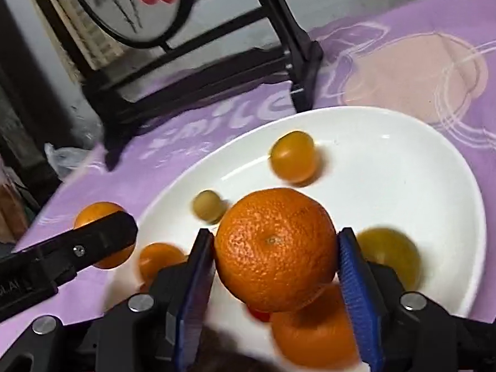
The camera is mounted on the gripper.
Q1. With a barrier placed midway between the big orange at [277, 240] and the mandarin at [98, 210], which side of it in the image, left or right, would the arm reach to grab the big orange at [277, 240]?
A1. right

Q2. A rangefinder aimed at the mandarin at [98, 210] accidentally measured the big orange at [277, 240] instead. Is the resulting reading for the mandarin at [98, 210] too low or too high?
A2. too low

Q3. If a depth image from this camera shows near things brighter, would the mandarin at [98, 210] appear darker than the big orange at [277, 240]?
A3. yes

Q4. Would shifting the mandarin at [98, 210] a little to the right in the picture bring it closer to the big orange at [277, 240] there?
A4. yes

